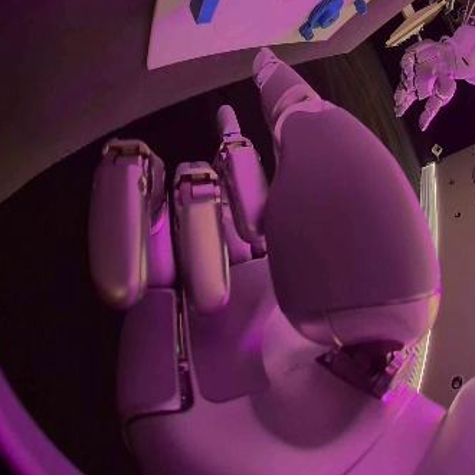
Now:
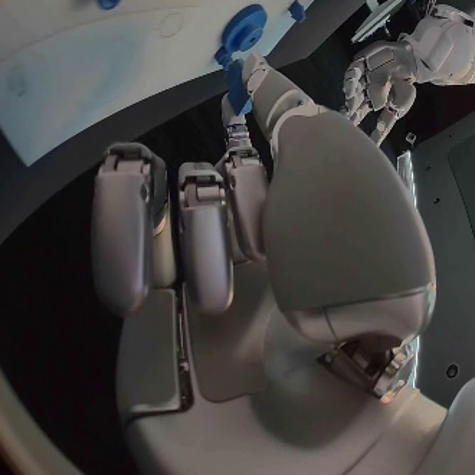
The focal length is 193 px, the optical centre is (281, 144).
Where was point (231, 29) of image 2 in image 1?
[318, 9]
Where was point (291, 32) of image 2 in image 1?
[348, 23]
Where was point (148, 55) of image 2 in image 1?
[269, 10]
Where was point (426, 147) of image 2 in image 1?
[451, 161]
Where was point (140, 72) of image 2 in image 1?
[257, 22]
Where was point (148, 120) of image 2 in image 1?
[234, 72]
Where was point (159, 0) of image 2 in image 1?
out of view
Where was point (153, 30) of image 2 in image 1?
out of view
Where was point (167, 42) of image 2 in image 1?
[283, 5]
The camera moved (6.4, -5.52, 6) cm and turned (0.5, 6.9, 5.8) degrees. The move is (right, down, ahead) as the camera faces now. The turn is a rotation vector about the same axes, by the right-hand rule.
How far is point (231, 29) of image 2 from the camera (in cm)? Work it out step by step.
Same point in image 1: (318, 9)
Lens distortion: too large to triangulate
Estimated depth ≈ 19.0 cm
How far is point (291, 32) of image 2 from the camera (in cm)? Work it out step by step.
Same point in image 1: (348, 23)
Lens distortion: too large to triangulate
Estimated depth ≈ 37.1 cm
